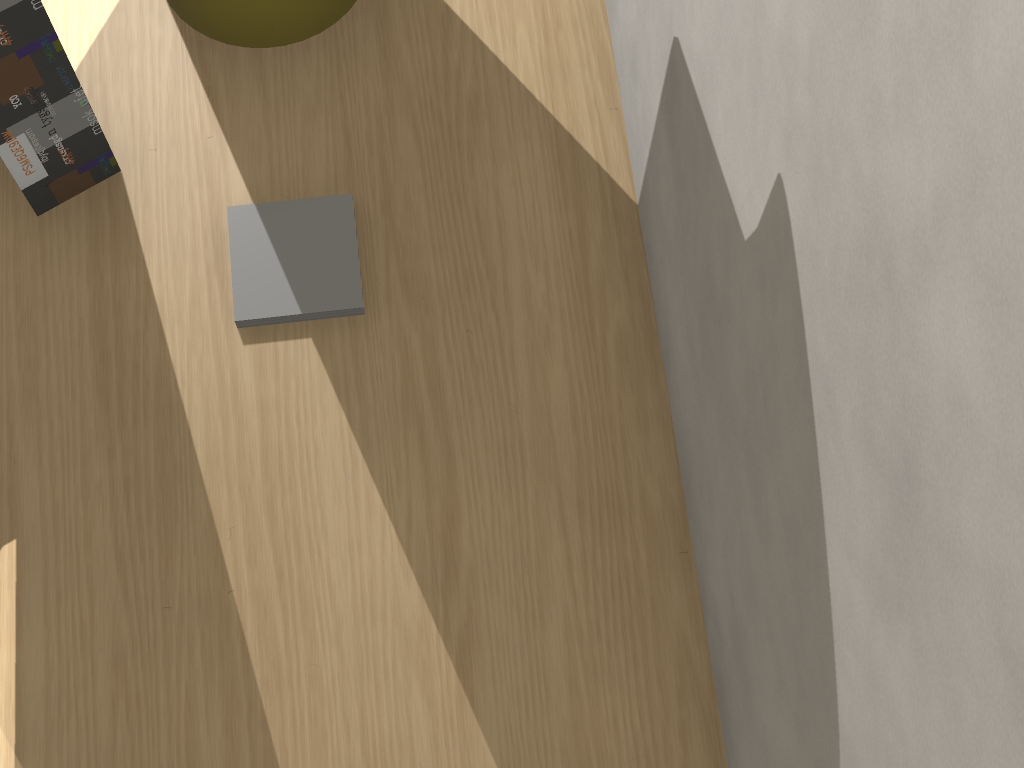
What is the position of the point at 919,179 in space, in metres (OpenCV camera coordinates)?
(0.070, -0.035, 0.250)

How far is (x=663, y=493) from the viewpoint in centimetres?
52.3

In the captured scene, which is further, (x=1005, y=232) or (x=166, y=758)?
(x=166, y=758)

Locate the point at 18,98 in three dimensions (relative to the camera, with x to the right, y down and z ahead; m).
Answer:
(-0.166, -0.096, 0.494)

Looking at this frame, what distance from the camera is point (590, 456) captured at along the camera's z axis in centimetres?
52.7

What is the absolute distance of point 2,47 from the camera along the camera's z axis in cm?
46.9

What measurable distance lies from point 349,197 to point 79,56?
0.128 metres

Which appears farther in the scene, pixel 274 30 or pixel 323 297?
pixel 274 30

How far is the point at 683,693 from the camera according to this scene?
0.498 meters

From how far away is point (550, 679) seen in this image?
0.499 m

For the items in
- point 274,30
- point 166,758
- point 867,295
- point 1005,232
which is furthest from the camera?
point 274,30

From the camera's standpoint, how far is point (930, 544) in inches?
10.37

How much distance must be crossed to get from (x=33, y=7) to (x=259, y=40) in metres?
0.130

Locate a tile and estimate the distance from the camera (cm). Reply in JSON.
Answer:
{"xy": [294, 261], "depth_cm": 54.5}

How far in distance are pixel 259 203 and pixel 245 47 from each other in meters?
0.074

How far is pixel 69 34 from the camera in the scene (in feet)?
1.922

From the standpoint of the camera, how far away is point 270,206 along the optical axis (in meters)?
0.553

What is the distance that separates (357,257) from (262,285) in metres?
0.037
